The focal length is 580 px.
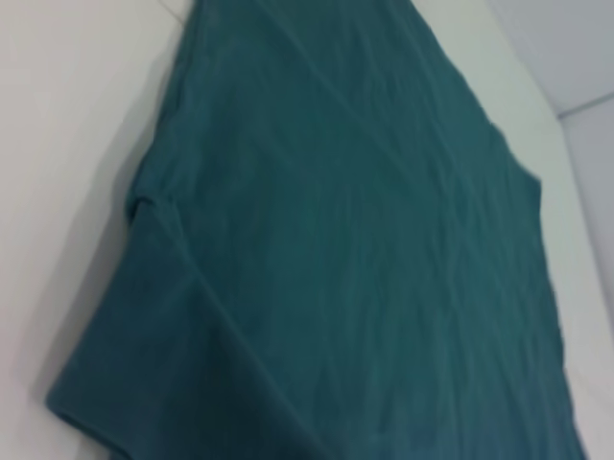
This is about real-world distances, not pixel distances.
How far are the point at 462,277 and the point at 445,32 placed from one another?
0.323m

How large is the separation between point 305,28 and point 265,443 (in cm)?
26.6

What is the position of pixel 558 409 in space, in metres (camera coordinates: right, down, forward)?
(0.232, 0.159, 0.531)

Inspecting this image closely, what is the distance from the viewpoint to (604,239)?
931 millimetres

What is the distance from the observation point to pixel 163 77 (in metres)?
0.264

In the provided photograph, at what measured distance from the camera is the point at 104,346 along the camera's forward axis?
194 mm

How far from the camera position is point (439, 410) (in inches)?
14.22

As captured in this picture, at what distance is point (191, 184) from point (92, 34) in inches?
2.82

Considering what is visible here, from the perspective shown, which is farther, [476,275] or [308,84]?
[476,275]

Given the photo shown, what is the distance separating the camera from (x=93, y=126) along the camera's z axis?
225 millimetres

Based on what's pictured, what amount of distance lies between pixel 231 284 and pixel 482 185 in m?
0.393

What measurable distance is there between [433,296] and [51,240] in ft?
0.914

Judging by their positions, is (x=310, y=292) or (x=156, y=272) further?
(x=310, y=292)

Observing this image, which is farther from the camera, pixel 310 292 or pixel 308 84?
pixel 308 84

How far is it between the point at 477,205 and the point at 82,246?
0.418 metres

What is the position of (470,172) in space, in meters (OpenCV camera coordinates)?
(0.162, -0.059, 0.559)

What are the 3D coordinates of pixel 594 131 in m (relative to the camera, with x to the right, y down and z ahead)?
(0.503, -0.176, 1.013)

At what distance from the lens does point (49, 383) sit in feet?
0.592

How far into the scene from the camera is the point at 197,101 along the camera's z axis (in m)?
0.272

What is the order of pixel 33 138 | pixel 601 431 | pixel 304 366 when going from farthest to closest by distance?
1. pixel 601 431
2. pixel 304 366
3. pixel 33 138

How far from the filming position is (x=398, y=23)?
527mm

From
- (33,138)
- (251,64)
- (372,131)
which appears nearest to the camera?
(33,138)

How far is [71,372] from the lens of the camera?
18.4 cm
